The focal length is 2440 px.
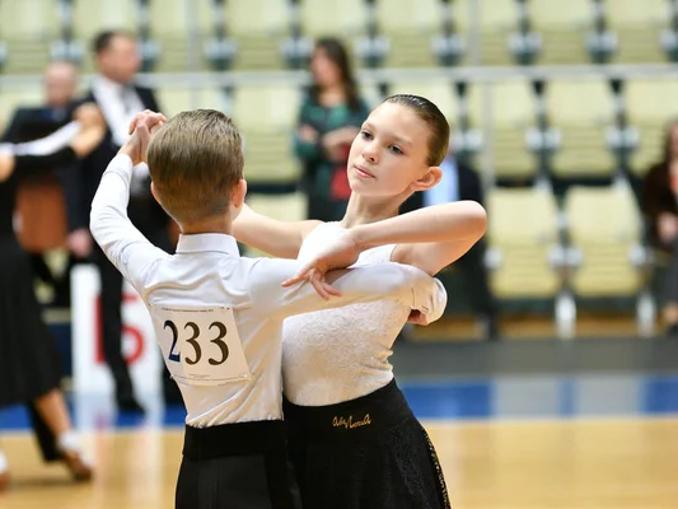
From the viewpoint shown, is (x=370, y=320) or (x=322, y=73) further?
(x=322, y=73)

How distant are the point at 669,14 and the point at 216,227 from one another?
616 inches

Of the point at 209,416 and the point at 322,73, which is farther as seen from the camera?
the point at 322,73

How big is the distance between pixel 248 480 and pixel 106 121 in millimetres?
9342

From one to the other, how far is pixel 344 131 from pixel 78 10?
603 centimetres

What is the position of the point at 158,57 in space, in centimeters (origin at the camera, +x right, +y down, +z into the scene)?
(-145, -158, 1960)

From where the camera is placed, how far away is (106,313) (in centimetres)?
1407

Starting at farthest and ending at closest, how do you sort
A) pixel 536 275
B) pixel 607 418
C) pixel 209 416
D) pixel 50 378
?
pixel 536 275 > pixel 607 418 > pixel 50 378 > pixel 209 416

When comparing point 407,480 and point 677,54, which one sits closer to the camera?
point 407,480

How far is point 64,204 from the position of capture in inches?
606

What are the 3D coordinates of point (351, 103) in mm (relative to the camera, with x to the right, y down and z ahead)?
(75, -893, 14486)

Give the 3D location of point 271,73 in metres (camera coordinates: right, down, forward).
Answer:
(-0.54, -1.45, 19.60)

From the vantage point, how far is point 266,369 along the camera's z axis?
15.6 feet

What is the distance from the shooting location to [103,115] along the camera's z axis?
13909mm

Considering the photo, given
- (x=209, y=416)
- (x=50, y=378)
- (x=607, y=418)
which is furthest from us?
(x=607, y=418)

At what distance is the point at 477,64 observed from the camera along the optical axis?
1891 centimetres

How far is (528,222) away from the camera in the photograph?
687 inches

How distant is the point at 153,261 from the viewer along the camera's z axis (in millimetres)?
4754

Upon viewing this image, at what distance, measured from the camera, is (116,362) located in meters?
14.0

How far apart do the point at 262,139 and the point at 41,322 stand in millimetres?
7634

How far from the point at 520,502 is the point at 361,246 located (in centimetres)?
515

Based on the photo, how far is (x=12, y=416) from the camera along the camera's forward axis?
14.5 m

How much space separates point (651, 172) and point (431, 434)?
517 centimetres
